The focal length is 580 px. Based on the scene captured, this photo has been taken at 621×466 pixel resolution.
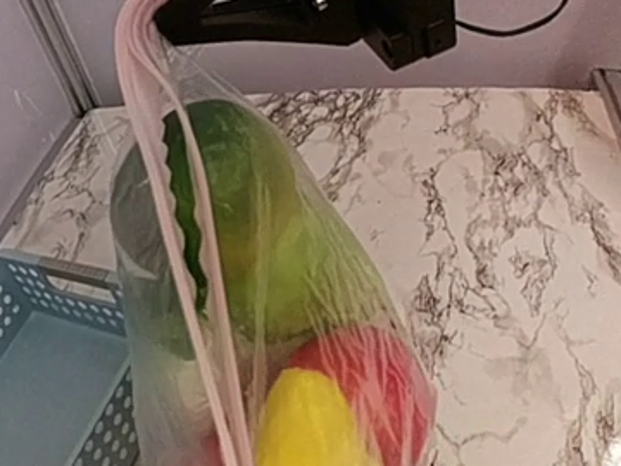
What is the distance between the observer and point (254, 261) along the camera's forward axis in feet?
0.722

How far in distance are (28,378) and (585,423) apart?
1.559ft

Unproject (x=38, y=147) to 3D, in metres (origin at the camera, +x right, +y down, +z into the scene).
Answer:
(-0.379, -0.125, 0.754)

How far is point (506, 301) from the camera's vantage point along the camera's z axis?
0.467 m

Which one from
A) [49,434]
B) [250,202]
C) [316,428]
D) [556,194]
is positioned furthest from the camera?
[556,194]

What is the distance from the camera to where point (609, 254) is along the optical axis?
480 mm

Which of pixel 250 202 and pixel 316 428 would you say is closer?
pixel 316 428

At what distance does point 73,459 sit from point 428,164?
439 mm

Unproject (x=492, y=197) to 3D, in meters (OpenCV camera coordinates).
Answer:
(0.178, -0.035, 0.552)

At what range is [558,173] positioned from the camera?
1.847ft

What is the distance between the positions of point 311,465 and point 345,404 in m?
0.028

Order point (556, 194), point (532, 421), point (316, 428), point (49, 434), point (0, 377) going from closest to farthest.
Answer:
point (316, 428) → point (532, 421) → point (49, 434) → point (0, 377) → point (556, 194)

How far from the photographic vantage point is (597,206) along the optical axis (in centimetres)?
52.3

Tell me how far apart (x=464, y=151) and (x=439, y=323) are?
22.3cm

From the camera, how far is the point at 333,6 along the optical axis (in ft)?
0.707

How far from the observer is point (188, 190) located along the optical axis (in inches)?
6.64

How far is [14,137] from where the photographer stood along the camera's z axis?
27.84 inches

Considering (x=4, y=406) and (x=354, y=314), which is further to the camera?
(x=4, y=406)

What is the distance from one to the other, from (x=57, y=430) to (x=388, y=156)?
16.75 inches

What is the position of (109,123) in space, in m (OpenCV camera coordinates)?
(-0.278, -0.156, 0.775)

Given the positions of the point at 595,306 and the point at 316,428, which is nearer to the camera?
the point at 316,428

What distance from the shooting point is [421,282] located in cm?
49.5

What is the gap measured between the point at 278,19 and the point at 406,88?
0.509m
